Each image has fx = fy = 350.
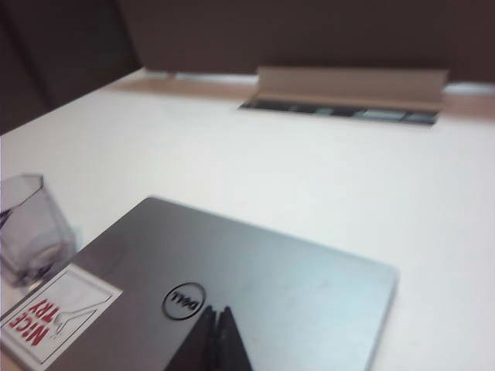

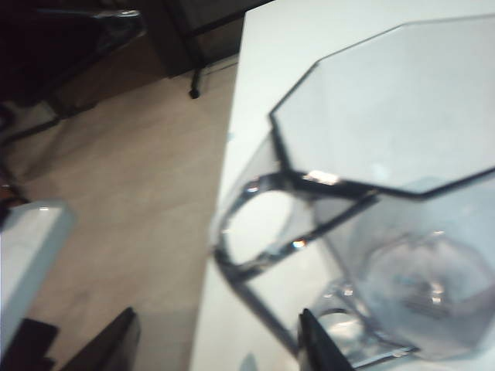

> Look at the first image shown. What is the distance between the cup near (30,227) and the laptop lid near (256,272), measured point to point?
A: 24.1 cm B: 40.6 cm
A
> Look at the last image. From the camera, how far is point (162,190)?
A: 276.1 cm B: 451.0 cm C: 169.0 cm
C
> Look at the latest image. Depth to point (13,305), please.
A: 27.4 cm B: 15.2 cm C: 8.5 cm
A
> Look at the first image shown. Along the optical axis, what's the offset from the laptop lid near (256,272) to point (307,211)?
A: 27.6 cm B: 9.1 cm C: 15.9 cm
B
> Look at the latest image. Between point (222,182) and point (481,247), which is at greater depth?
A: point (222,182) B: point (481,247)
A
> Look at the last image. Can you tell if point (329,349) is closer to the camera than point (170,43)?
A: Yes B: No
A
